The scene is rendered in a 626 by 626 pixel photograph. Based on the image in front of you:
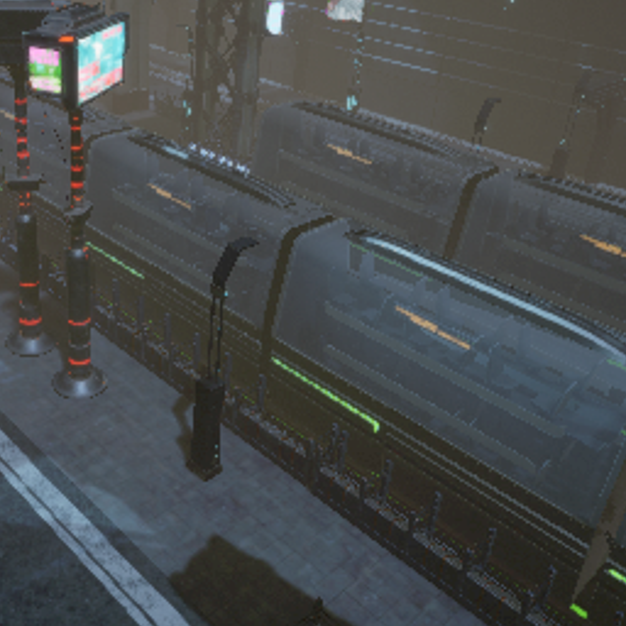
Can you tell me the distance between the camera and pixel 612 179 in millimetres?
38038

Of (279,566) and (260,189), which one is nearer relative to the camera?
(279,566)

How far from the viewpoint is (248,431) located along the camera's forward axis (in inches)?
752

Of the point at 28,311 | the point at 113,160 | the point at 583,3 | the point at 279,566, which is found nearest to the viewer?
the point at 279,566

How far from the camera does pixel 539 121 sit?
39.2 meters

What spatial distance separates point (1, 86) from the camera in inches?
1108

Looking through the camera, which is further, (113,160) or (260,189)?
(113,160)

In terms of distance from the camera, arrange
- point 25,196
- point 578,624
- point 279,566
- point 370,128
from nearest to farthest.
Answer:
point 279,566 < point 578,624 < point 25,196 < point 370,128

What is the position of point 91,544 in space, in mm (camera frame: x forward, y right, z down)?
(15895, -4566, 4636)

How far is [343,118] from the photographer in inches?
1011

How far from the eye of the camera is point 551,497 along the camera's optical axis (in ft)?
52.6

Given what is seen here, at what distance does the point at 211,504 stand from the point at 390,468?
391cm

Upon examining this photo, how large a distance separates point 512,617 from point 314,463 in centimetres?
491

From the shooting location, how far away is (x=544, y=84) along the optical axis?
38.2 metres

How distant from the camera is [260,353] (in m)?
20.1

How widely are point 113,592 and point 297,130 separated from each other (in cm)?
1679

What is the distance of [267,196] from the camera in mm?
19604

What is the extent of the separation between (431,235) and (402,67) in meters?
19.0

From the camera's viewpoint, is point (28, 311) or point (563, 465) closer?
point (563, 465)

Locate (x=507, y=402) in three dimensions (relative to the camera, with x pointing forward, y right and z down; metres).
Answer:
(16.06, 3.60, 1.62)

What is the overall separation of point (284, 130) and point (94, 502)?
52.5 feet

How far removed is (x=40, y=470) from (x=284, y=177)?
621 inches

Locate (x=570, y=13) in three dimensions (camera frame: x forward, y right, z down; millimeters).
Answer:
(36456, 11417, -13721)
